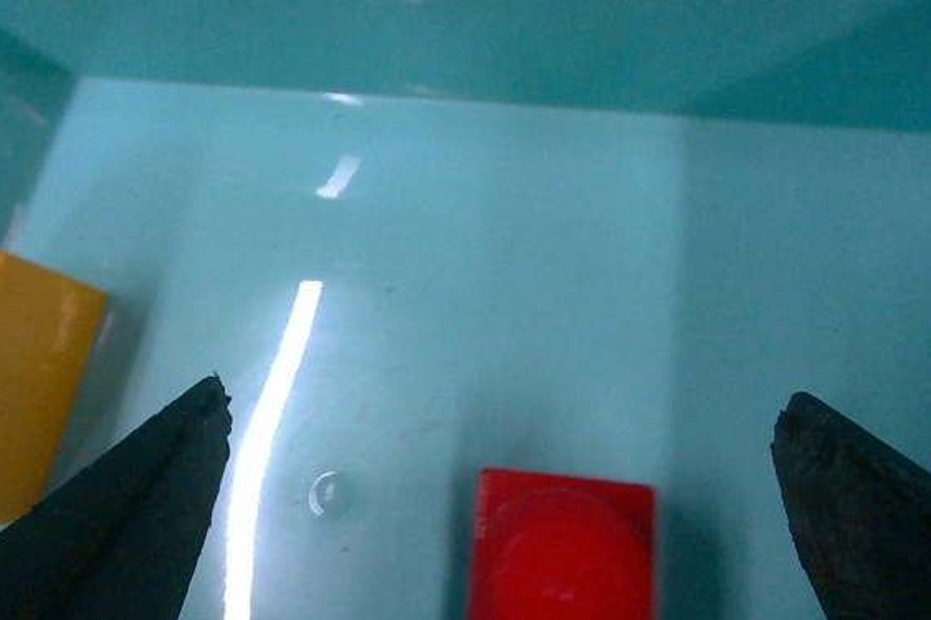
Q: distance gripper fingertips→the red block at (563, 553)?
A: 0.022 m
